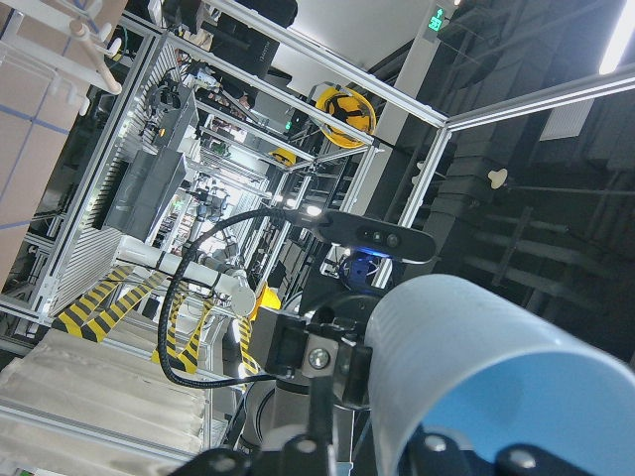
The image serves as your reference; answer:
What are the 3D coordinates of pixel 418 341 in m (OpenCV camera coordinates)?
(0.030, 0.031, 0.140)

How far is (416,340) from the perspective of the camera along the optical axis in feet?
0.46

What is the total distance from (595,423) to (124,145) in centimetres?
192.8

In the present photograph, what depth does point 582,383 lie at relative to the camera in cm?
13.7

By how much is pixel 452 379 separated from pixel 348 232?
206mm

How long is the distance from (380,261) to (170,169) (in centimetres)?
178.7

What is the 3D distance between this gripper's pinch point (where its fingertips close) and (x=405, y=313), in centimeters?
3.6

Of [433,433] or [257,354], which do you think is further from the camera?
[257,354]

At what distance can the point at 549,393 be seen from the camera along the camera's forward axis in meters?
0.15

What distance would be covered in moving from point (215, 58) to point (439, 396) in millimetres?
1876

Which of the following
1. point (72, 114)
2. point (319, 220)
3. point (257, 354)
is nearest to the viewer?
point (257, 354)

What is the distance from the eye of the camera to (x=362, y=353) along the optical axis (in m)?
0.17

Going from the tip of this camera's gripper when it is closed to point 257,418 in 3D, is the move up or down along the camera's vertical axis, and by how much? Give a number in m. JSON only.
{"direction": "down", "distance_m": 0.130}

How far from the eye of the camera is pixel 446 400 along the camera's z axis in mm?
176

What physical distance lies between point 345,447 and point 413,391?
0.27 meters

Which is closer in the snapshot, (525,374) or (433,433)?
(433,433)

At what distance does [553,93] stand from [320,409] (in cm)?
96.0

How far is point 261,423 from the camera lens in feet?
1.56

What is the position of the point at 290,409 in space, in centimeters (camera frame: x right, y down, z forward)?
(-2.6, 14.9, 40.4)

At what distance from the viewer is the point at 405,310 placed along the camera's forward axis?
162mm

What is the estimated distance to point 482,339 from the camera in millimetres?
124

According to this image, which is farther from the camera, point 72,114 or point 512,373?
point 72,114

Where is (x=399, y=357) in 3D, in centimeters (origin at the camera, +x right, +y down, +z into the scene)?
(2.4, 3.6, 14.3)

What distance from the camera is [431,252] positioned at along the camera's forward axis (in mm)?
319

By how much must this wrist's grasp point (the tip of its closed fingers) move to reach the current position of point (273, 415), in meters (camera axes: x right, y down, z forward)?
(-0.055, 0.104, 0.263)

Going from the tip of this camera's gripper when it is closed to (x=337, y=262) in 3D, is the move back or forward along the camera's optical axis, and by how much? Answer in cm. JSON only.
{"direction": "forward", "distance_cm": 19.7}

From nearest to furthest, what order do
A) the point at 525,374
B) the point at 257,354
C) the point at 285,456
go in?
the point at 285,456 < the point at 525,374 < the point at 257,354
